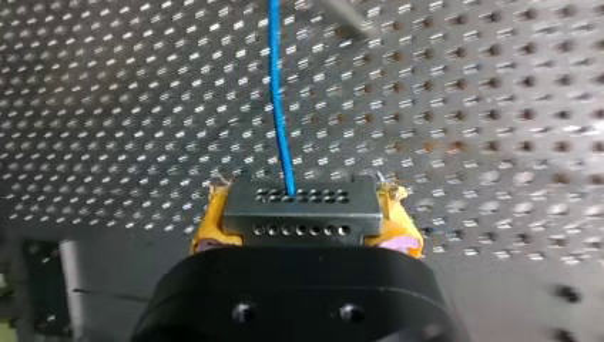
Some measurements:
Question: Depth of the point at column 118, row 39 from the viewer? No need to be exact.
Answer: 0.37 m

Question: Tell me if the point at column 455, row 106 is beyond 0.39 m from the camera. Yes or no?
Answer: no

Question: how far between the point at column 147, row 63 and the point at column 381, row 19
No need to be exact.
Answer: 0.20 m

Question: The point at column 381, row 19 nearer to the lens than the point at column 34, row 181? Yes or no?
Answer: yes

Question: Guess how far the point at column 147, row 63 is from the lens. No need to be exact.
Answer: 0.37 m

